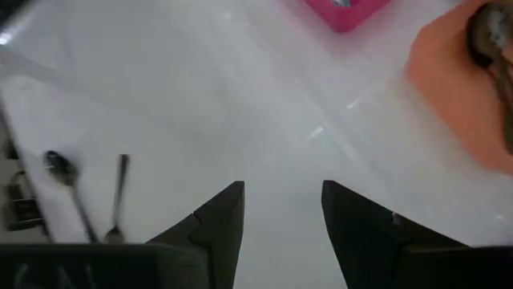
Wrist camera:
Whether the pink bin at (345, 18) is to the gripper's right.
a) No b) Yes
b) Yes
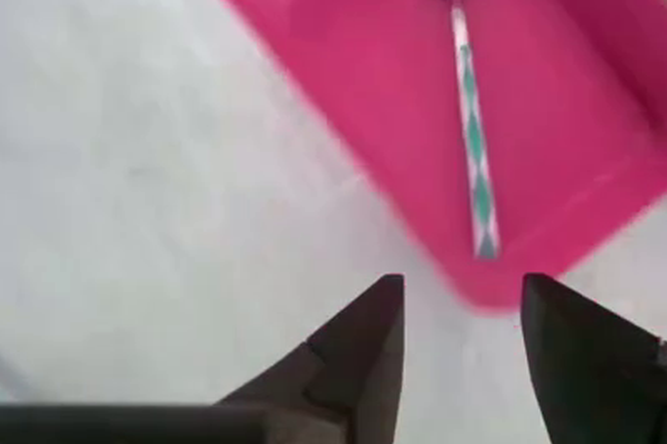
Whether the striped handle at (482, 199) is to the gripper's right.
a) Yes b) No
a) Yes
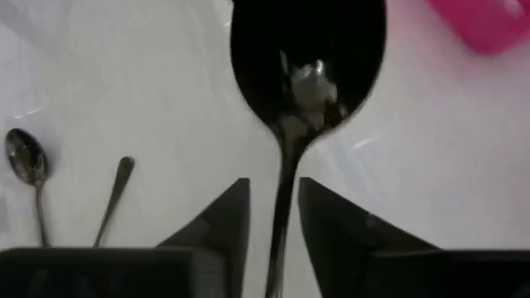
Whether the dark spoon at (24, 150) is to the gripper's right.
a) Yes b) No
b) No
